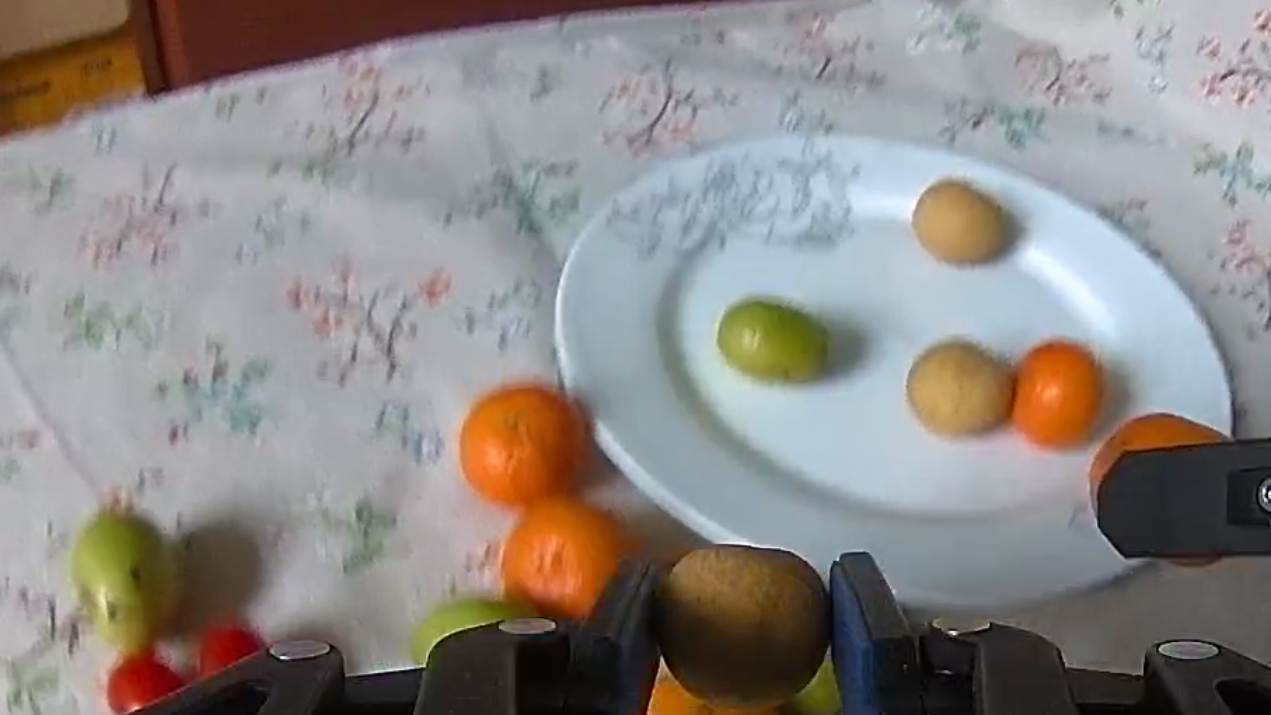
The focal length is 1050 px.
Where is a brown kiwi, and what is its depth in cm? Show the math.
Location: (740, 624)
Endpoints: (743, 547), (743, 705)
Apparent size = 705 − 547 = 158 px
Real size ≈ 2.2 cm
Distance = focal length × real size / apparent size = 1050 × 2.2 / 158 = 14.6 cm
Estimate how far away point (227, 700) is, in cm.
8.5
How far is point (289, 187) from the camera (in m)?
0.348
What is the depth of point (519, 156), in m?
0.378
